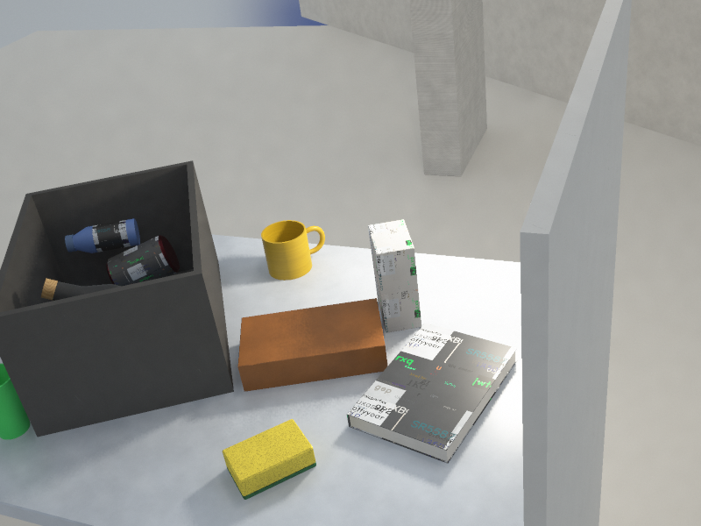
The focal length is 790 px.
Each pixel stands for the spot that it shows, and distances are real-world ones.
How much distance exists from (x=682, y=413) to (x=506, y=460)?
1.336 m

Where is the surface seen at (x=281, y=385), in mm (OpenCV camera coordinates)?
(-106, 188, 1220)

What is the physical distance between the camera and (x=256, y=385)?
121.7 centimetres

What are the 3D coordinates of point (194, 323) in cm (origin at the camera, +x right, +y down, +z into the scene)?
(-22.7, 8.8, 114.8)

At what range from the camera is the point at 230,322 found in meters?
1.384

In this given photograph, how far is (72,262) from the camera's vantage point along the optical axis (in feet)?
4.880

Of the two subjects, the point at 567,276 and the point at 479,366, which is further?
the point at 479,366

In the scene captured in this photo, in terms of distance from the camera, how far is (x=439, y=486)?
3.341ft

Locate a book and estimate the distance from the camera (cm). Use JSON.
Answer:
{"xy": [434, 391], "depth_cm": 113.3}

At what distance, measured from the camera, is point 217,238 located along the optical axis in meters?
1.641

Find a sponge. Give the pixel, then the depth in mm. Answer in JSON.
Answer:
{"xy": [269, 458], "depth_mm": 1047}

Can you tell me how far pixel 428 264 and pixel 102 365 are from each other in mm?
607

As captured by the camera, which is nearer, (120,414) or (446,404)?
(446,404)

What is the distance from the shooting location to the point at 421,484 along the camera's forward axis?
1.024m

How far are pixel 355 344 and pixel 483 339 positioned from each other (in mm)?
197

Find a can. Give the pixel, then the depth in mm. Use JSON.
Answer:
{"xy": [144, 262], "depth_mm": 1395}

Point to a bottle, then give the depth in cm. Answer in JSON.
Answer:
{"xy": [104, 237], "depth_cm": 140.2}

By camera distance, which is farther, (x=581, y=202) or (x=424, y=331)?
(x=424, y=331)

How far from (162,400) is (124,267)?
298 mm

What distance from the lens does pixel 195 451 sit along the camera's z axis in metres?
1.127

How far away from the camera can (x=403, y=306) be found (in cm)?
127.7
